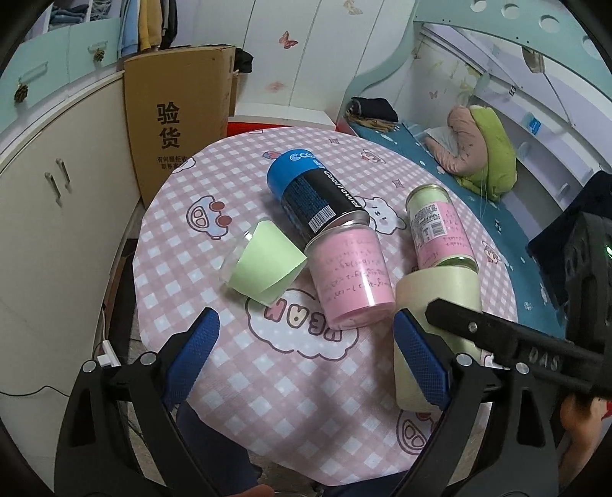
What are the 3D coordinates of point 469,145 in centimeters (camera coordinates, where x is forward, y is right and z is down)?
(110.8, 102.2, -63.3)

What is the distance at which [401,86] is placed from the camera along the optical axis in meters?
1.368

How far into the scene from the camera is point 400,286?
17.1 centimetres

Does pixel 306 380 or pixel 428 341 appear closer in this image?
pixel 428 341

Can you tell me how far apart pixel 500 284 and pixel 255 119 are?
4.474ft

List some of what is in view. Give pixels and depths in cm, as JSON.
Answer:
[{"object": "small green cup", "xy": [264, 264], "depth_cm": 15.4}, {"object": "bed", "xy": [456, 185], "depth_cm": 119.1}, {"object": "pink cup", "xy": [350, 275], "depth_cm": 16.3}, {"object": "cardboard box", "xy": [176, 111], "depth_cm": 72.2}]

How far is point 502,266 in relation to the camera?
0.310 metres

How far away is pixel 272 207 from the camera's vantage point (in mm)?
267

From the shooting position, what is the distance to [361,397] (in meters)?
0.152

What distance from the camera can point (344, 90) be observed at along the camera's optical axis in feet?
4.569

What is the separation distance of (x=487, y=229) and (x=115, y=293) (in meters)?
1.812

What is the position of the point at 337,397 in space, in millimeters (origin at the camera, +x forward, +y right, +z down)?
(149, 24, 114)

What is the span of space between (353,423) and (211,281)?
16.5 cm

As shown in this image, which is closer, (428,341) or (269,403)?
(428,341)

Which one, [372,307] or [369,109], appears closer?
[372,307]

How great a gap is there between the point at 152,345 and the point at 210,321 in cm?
9.1

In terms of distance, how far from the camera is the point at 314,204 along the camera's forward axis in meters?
0.200

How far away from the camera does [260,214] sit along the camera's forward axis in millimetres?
255
